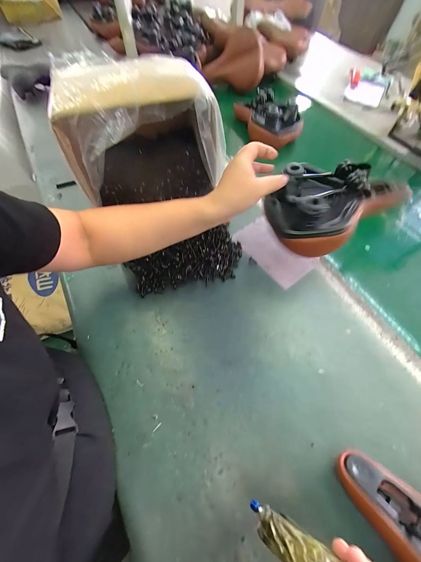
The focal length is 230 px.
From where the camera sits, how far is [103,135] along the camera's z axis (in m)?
0.329

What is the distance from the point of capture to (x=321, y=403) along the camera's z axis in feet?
1.228

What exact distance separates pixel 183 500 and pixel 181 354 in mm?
196

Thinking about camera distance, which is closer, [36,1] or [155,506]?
[155,506]

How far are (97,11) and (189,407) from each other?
174.8 cm

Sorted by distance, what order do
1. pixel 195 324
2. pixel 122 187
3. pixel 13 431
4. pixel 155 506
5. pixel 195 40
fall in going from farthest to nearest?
1. pixel 195 40
2. pixel 122 187
3. pixel 195 324
4. pixel 155 506
5. pixel 13 431

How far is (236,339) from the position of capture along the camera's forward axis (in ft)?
1.380

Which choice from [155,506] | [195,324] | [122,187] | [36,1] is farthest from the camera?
[36,1]

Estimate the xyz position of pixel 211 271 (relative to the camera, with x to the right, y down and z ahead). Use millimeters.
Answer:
(3, -20, 486)

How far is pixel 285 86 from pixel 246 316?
102.9 centimetres

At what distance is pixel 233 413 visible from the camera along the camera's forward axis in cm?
35.8

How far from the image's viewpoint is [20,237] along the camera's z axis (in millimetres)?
249

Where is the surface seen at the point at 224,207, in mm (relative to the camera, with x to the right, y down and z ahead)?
(22, -114, 353)

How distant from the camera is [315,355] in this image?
0.408 metres

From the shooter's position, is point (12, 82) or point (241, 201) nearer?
point (241, 201)

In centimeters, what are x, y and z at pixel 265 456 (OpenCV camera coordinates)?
(8.2, 25.8, 33.4)

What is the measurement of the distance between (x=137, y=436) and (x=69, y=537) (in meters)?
0.116

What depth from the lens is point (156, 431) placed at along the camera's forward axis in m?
0.349

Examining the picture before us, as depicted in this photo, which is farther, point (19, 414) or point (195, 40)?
point (195, 40)

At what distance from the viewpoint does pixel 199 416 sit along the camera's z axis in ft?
1.179

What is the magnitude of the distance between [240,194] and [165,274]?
0.733 ft

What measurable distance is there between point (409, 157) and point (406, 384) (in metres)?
0.793

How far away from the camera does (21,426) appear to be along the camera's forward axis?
190 mm
